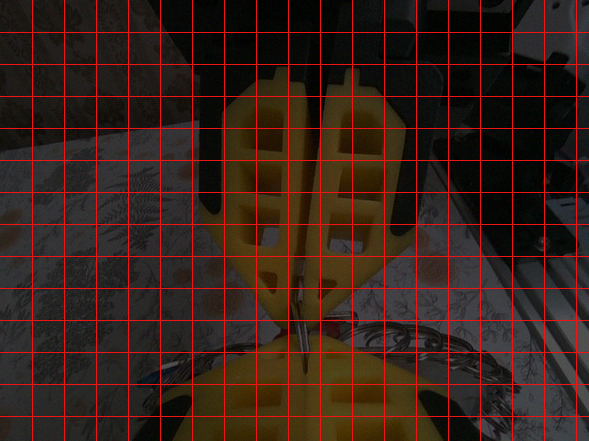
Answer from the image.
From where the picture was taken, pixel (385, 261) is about 8.8cm away.
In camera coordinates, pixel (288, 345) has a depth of 8.4cm.
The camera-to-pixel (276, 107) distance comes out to 8.7cm.
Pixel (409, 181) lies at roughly 8.4cm from the camera.
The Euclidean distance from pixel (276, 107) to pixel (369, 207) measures 3.3cm.
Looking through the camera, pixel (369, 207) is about 8.6cm away.
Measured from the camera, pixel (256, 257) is 9.2cm away.
